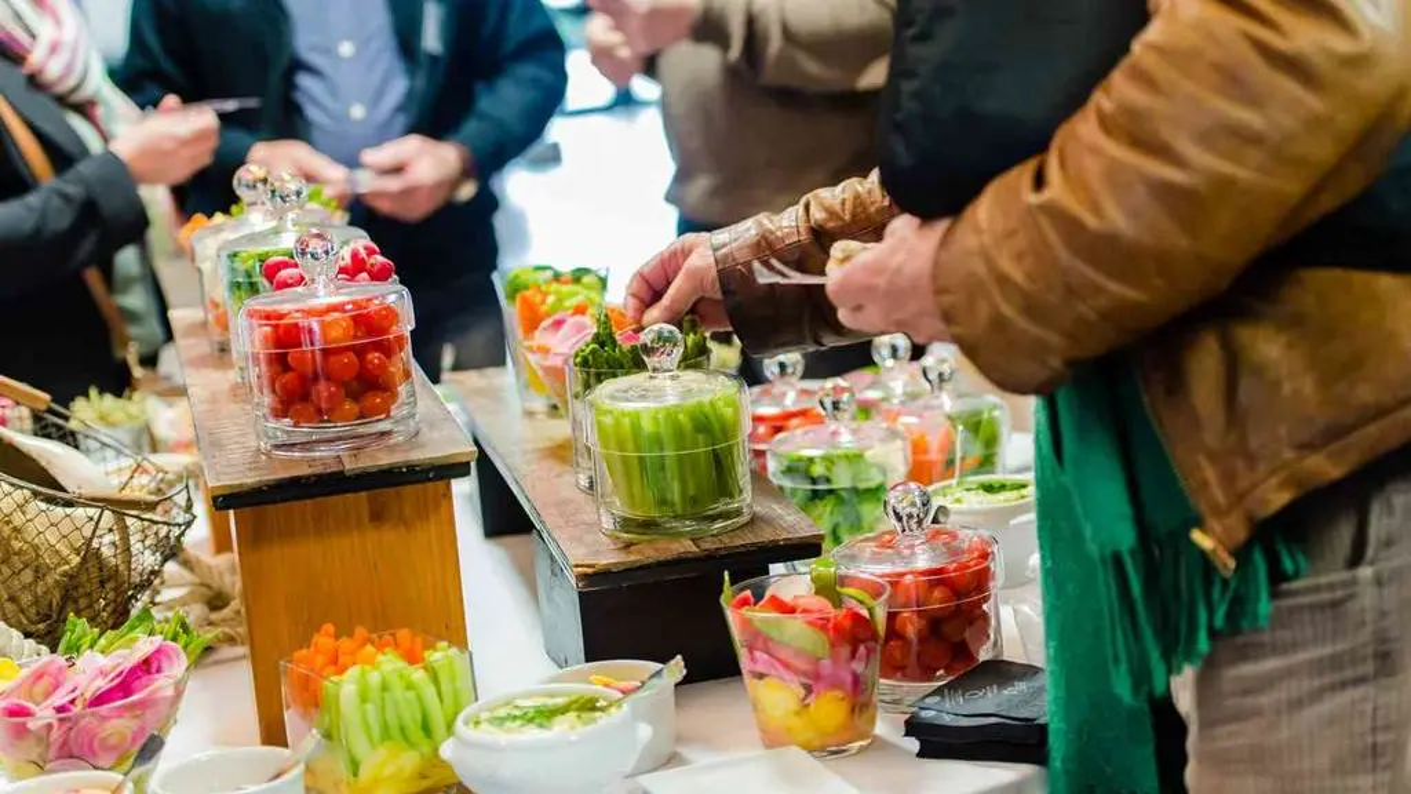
Question: Could you estimate how far the small glass cup located at [810, 662] is from the camera?
A) 6.79 m
B) 3.59 m
C) 1.89 m
D) 12.85 m
Answer: C) 1.89 m

Question: What does the cherry tomato filled jar located at [331, 360] measure across?
A) 0.13 m
B) 0.55 m
C) 0.27 m
Answer: A) 0.13 m

Question: will need to grip the celery stick filled jar located at [670, 447], how wide is it
A) 0.37 m
B) 0.65 m
C) 0.12 m
D) 0.21 m
Answer: C) 0.12 m

Question: I'd like to know the width of the small glass cup located at [810, 662].
A) 0.07 m
B) 0.10 m
Answer: B) 0.10 m

